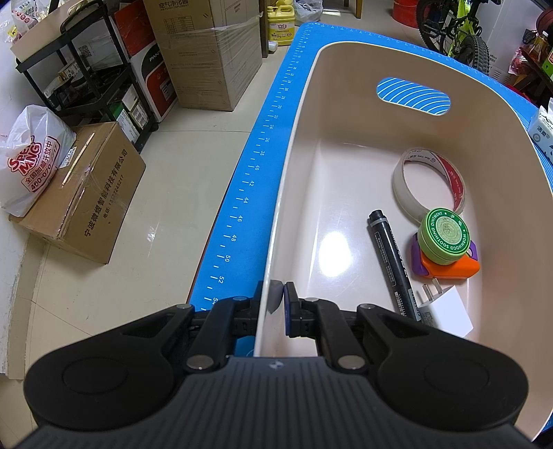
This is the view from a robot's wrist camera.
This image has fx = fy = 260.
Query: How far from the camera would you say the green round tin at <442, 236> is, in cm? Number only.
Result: 18.3
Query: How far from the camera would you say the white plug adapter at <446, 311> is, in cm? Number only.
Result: 17.2
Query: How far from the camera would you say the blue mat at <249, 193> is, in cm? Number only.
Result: 23.7
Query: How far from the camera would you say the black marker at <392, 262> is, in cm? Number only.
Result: 20.0
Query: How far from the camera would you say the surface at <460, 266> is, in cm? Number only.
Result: 18.9
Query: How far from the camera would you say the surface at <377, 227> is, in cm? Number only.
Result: 21.5
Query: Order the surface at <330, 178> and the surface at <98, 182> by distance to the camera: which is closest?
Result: surface at <330, 178>
